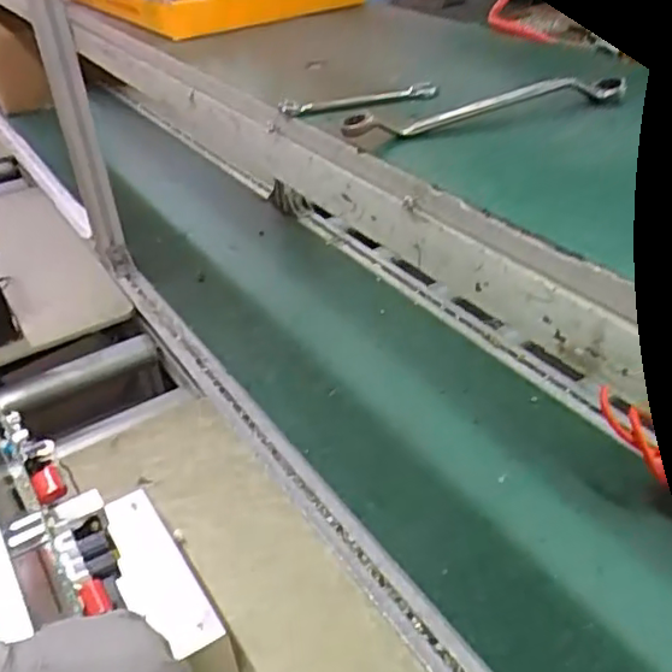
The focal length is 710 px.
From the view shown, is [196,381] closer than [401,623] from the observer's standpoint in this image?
No

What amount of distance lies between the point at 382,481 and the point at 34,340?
23.77 inches

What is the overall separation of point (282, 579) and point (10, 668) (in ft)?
1.418

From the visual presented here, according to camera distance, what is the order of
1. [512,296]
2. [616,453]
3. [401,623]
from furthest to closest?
[616,453] > [401,623] > [512,296]

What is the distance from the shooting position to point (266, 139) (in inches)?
23.02

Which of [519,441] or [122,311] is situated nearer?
[519,441]

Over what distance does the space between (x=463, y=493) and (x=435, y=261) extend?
1.231ft

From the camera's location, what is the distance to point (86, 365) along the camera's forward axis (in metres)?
1.007

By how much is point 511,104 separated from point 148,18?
53.5 cm

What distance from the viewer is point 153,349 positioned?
3.475 feet

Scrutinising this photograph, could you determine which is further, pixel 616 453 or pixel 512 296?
pixel 616 453

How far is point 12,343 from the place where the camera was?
1029mm

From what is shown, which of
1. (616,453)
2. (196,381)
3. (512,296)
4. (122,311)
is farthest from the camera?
(122,311)

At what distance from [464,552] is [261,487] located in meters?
0.228

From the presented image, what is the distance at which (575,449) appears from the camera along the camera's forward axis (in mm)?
798

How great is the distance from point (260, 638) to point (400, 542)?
6.47 inches

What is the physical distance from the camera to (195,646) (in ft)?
1.824

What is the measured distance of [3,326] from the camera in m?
1.019

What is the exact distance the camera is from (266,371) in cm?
95.6

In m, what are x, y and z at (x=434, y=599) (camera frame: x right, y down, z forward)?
(0.091, 0.243, 0.659)

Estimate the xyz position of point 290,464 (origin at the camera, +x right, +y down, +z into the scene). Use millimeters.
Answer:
(-51, 146, 811)

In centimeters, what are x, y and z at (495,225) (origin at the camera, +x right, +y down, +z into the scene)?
(8.9, -6.2, 39.9)

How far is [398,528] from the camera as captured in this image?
0.723 metres
